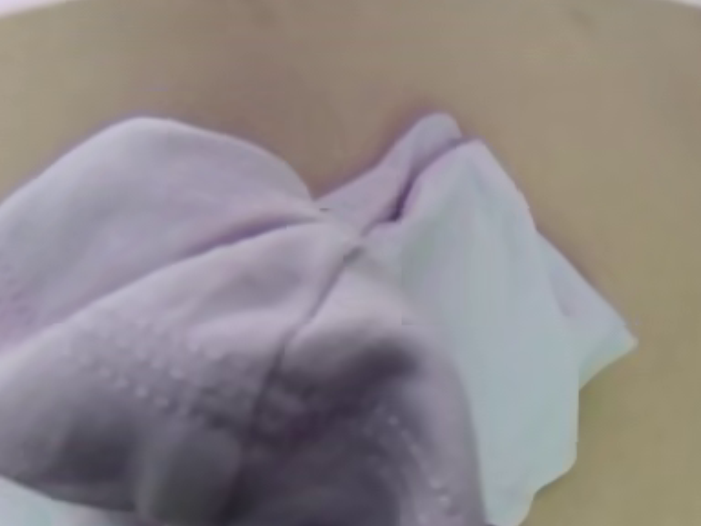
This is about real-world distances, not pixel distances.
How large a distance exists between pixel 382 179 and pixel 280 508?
26.6cm

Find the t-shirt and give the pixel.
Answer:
(260,353)

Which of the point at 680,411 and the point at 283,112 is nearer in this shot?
the point at 283,112

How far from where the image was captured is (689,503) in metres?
0.367

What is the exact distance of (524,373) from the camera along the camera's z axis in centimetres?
32.0

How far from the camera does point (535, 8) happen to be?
18.63 inches

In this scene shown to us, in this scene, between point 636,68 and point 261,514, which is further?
point 636,68

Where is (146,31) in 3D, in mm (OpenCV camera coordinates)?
(-112, -128, 316)

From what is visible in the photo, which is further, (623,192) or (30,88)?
(623,192)

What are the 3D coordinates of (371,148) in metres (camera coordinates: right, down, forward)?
(0.011, -0.064, 0.350)

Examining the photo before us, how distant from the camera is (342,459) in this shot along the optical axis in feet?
0.267

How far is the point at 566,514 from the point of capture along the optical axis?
0.321 meters

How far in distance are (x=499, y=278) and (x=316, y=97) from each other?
142 millimetres

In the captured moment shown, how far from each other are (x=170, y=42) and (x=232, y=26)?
3.9cm

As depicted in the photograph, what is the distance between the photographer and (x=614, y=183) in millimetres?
437

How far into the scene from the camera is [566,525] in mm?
319

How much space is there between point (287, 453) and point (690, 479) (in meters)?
0.400

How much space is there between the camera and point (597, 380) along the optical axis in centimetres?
36.4
